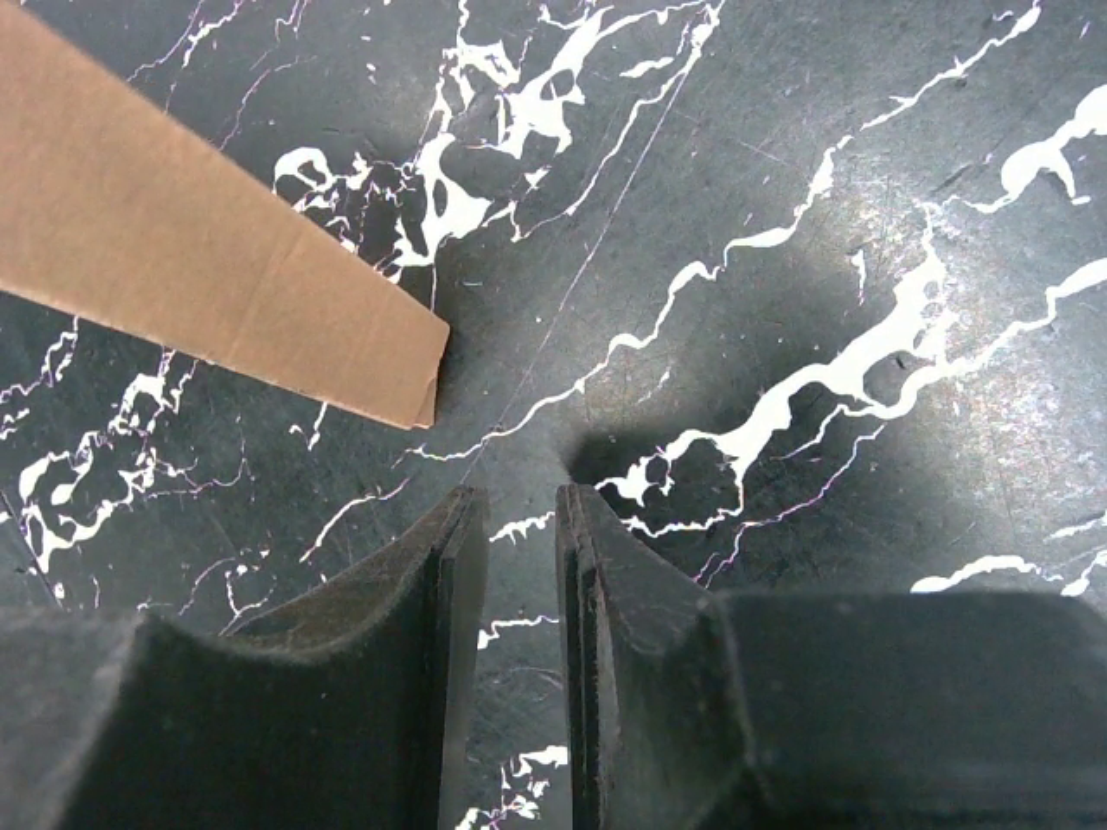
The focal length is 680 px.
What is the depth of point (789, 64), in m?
0.15
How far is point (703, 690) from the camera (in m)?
0.04
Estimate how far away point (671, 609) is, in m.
0.08
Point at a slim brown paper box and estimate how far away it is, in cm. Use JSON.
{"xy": [135, 232], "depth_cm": 9.4}
